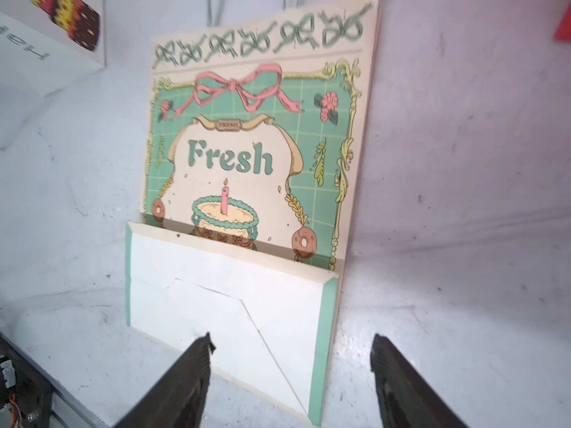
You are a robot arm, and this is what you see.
I'd like to know the distance between the surface at (472, 356) and the surface at (346, 95). [cm]
Answer:
about 16.3 cm
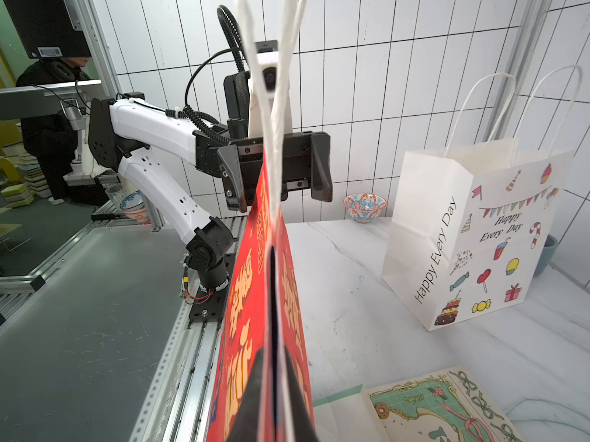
I'd like to know the distance between the surface at (333, 85) and the surface at (563, 361). [cm]
Answer:
about 65.2 cm
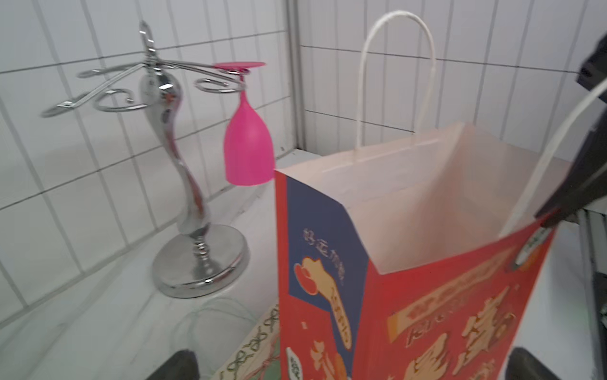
I'd like to know the distance between the surface at (405, 169) and the surface at (468, 35). [cm]
Answer:
about 47.3 cm
